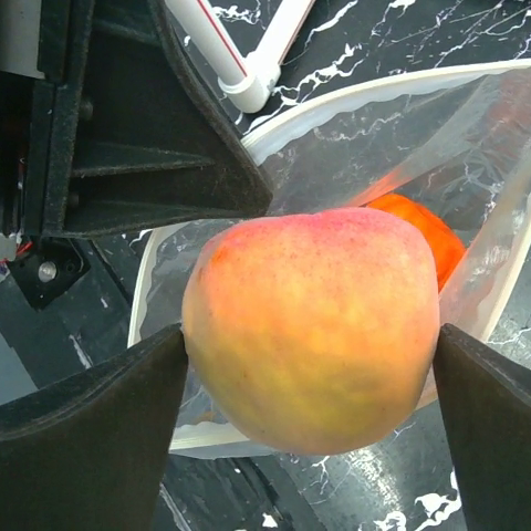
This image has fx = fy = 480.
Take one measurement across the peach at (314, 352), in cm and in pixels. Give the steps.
True size ≈ 7.3 cm
Endpoints: (300, 214), (325, 453)
Apparent size = sqrt((325 - 300)^2 + (453 - 214)^2) = 240 px
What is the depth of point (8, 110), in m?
0.116
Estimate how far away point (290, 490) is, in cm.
38.2
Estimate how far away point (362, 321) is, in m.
0.130
